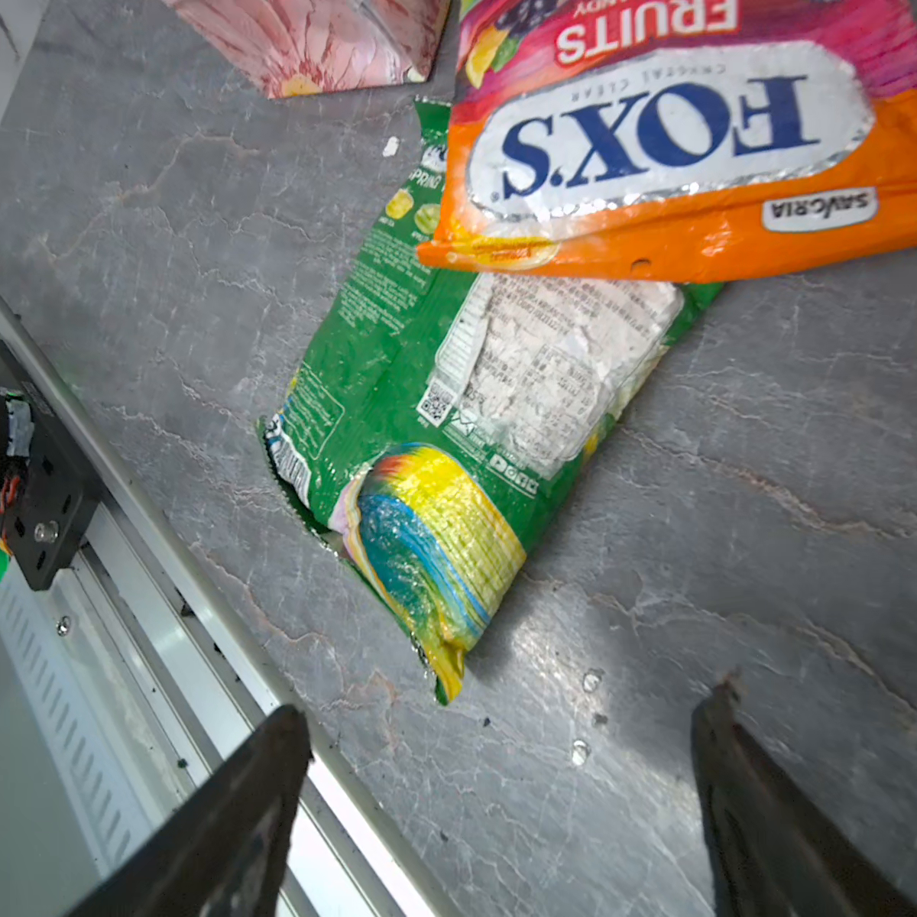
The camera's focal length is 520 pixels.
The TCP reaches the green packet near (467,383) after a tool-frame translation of 0.7 cm left, 3.3 cm up and 8.8 cm forward.
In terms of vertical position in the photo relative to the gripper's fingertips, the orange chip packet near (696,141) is further up.
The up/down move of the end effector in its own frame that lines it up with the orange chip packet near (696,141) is 9.3 cm up.
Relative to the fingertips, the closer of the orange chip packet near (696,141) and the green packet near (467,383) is the green packet.
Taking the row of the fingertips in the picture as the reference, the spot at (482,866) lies below it.
